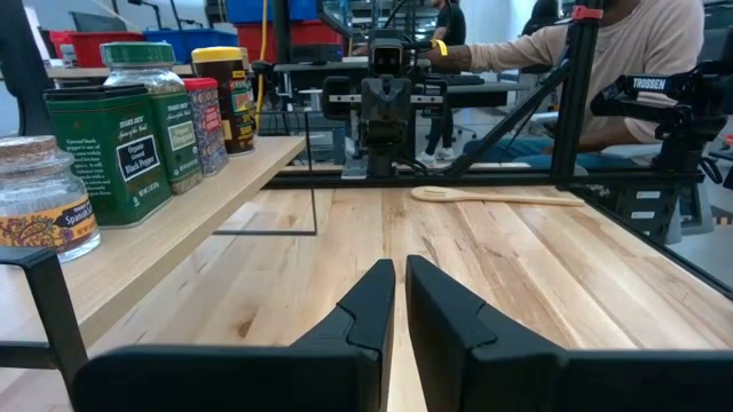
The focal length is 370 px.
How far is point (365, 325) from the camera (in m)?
0.065
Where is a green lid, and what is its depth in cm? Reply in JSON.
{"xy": [123, 52], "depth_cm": 25.6}
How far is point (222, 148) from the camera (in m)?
0.375
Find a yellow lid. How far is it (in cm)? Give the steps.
Position in the image: (210, 53)
Endpoints: (191, 55), (241, 52)
Size in pixels = sqrt((241 - 191)^2 + (55 - 52)^2) = 50 px
Physical size ≈ 5.1 cm
Distance = focal length * physical size / size in pixels = 370 * 5.1 / 50 = 37.7 cm
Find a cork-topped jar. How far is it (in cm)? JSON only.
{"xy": [47, 215], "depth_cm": 18.3}
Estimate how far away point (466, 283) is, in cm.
41.6
